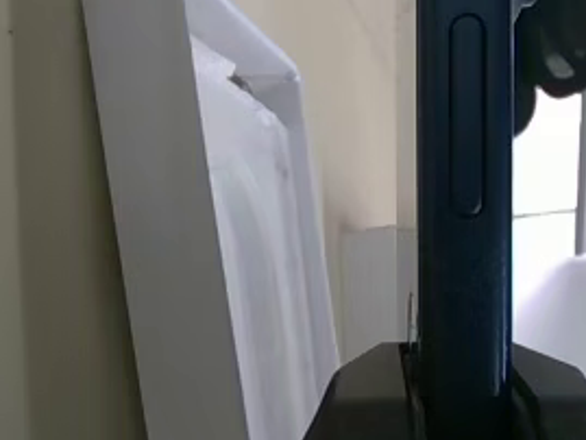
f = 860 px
Query: Which of the spot at pixel (40,240) and the spot at pixel (436,397) is at the front, depth-wise? Use a full sentence.
Result: Measured from the camera, the closer of the spot at pixel (40,240) and the spot at pixel (436,397) is the spot at pixel (436,397).
Query: Does the gap between the lens and the spot at pixel (142,399) exceed 5 inches? (yes/no)
Result: Yes
Query: Find the real distance, not the image one, between the spot at pixel (142,399) and the spot at pixel (140,273). Use a full sentence.
Result: Measured in 3D, the distance from the spot at pixel (142,399) to the spot at pixel (140,273) is 1.2 inches.
Query: Camera distance of the spot at pixel (184,31)? Use a full sentence.
Result: The spot at pixel (184,31) is at a depth of 7.3 inches.
Query: What's the distance between the spot at pixel (475,371) and the spot at pixel (184,31)? Use a full sentence.
Result: The straight-line distance between the spot at pixel (475,371) and the spot at pixel (184,31) is 5.0 inches.
